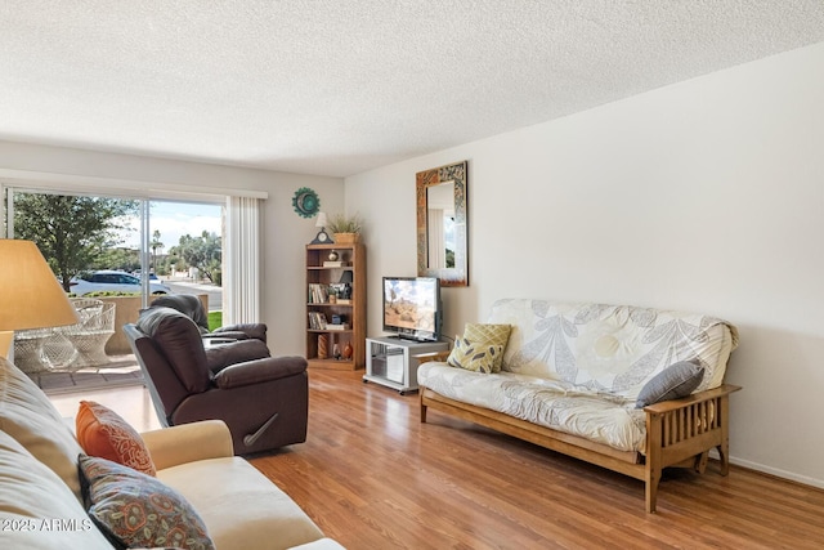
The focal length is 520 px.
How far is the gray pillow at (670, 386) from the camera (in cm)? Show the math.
Edges: (638, 392), (703, 377)
Actual span ≈ 34.8 cm
Span in the image = sqrt((703 - 638)^2 + (392 - 377)^2) = 67 px
Distance from the camera = focal length * actual span / span in the image = 520 * 34.8 / 67 = 270.1 cm
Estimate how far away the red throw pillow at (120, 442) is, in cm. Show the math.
Edges: (79, 402), (156, 475)
Actual span ≈ 30.7 cm
Span in the image = sqrt((156 - 79)^2 + (475 - 402)^2) = 106 px
Distance from the camera = focal length * actual span / span in the image = 520 * 30.7 / 106 = 150.6 cm
